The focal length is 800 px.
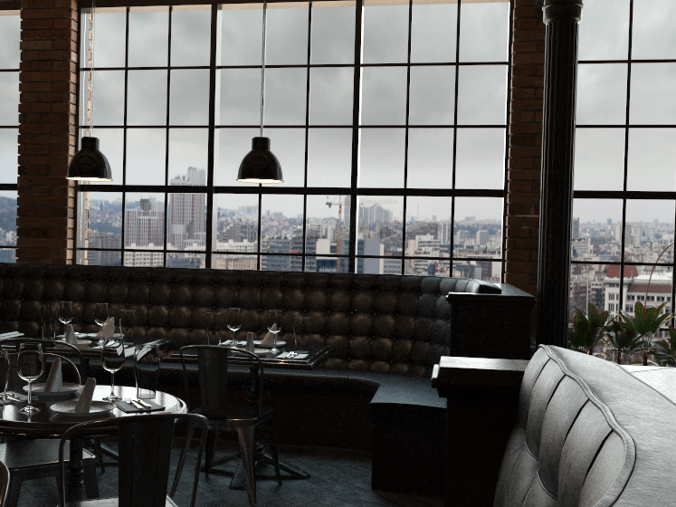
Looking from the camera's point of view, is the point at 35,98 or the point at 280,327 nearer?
the point at 280,327

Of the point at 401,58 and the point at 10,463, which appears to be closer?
the point at 10,463

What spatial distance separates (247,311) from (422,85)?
233 cm

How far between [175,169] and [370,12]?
2112mm

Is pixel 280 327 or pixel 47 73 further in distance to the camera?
pixel 47 73

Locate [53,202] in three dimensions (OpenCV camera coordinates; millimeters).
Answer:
(-2450, -441, 6851)

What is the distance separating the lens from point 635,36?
639 cm

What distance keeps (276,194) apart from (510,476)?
5.63 meters

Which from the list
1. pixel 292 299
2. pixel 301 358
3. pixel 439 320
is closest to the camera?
pixel 301 358

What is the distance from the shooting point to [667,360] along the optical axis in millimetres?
6004

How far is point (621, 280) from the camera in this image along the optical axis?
6.38 meters

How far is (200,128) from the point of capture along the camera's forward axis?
22.5 ft

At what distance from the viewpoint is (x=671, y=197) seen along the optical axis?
20.8 feet

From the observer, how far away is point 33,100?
688 centimetres

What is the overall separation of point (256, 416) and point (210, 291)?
6.82ft

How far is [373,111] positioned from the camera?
21.9 ft

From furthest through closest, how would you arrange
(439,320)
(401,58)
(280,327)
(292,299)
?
(401,58) > (292,299) > (439,320) > (280,327)

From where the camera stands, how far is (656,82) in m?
6.36

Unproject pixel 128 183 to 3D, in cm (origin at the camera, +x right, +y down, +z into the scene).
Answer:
(-183, -61, 697)

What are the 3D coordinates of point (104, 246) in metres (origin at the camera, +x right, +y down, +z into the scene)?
(-2.06, -0.06, 7.00)

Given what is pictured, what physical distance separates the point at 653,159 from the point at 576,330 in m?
1.50

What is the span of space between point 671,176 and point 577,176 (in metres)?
0.70

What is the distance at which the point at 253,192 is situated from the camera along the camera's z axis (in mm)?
6795
